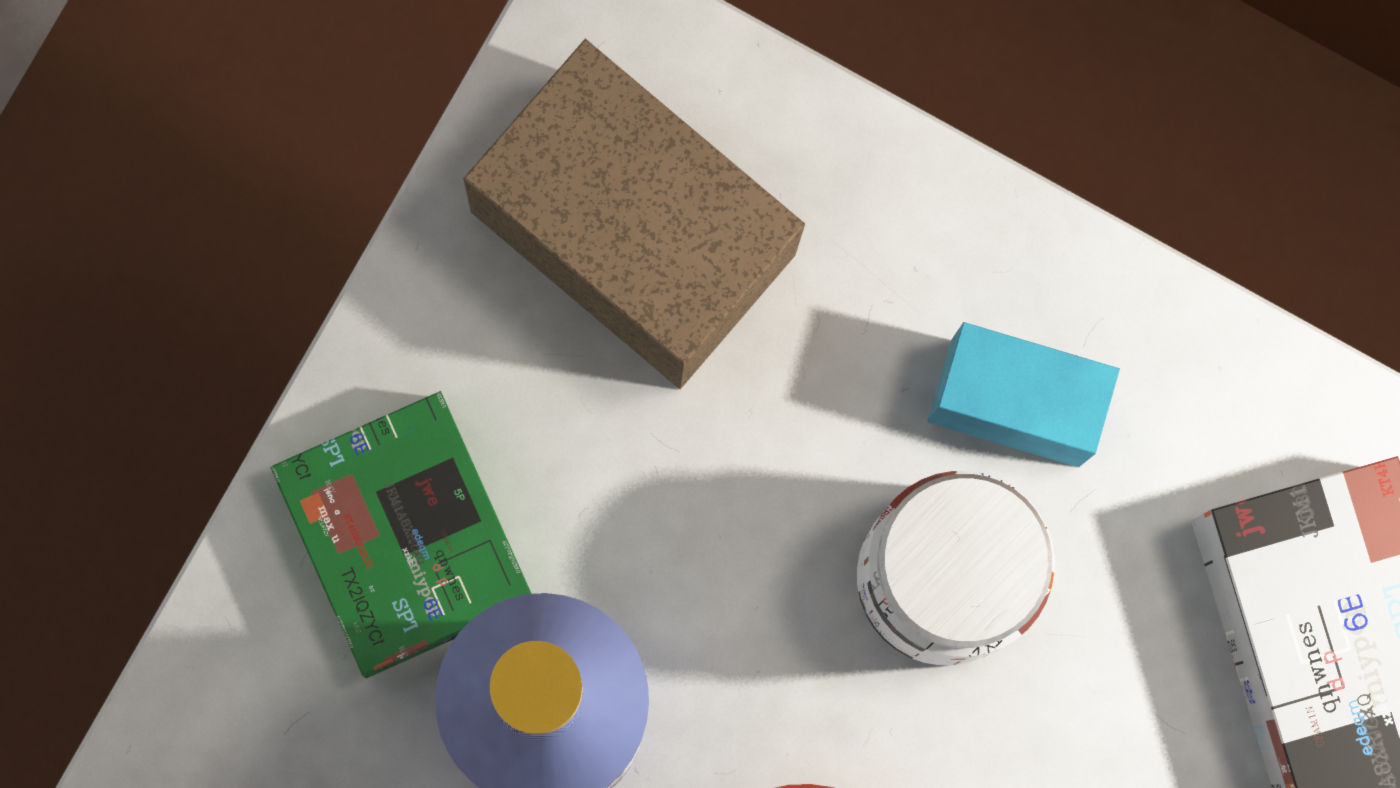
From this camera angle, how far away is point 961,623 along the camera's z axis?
1.47m

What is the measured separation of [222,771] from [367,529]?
0.12 metres

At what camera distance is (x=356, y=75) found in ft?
8.01

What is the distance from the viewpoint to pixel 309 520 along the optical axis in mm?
1540

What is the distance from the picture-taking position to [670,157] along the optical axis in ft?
4.93

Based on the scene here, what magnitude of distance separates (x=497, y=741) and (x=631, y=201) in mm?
259

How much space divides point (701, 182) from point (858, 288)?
11.1cm

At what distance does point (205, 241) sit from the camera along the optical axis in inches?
95.56

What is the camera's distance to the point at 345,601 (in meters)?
1.54

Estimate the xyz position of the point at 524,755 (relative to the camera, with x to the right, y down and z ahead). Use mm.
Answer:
(-60, 124, 1334)

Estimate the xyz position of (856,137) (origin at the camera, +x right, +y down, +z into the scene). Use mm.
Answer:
(64, -105, 1590)

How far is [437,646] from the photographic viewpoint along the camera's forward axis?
1560mm

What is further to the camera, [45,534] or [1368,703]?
[45,534]

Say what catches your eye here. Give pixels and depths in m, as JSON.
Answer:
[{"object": "box", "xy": [632, 213], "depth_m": 1.499}]

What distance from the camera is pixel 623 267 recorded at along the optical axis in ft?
4.91

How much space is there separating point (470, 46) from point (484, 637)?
1133 millimetres

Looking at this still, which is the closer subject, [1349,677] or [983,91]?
[1349,677]
